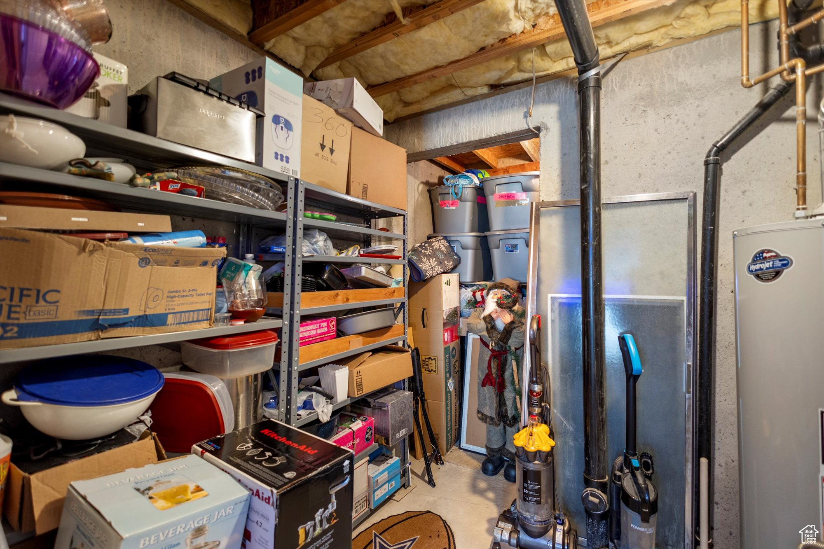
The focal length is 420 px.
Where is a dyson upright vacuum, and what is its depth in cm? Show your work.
Position in the image: (534, 473)
Endpoints: (532, 547), (537, 315)
Span in the image = √((537 - 532)² + (547 - 315)²) = 232 px
Real span ≈ 93.8 cm
Distance = focal length · real span / span in the image = 420 · 93.8 / 232 = 169.8 cm
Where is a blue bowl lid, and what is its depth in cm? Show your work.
Position in the image: (88, 381)
Endpoints: (14, 384), (162, 379)
Span in the image = √((162 - 14)² + (384 - 379)²) = 148 px
Real span ≈ 39.1 cm
Distance = focal length · real span / span in the image = 420 · 39.1 / 148 = 111.0 cm
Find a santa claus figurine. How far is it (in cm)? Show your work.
Position in the image: (500, 372)
Endpoints: (502, 280), (503, 475)
Span in the image = √((503 - 502)² + (475 - 280)²) = 195 px
Real span ≈ 115.4 cm
Distance = focal length · real span / span in the image = 420 · 115.4 / 195 = 248.6 cm
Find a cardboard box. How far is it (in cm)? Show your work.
Position in the image: (287, 485)
Endpoints: (221, 434), (350, 538)
Span in the image = √((350 - 221)² + (538 - 434)²) = 166 px
Real span ≈ 45.4 cm
Distance = focal length · real span / span in the image = 420 · 45.4 / 166 = 114.9 cm
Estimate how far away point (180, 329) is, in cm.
122.4
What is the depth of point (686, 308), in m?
1.72
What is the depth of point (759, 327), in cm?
135.4
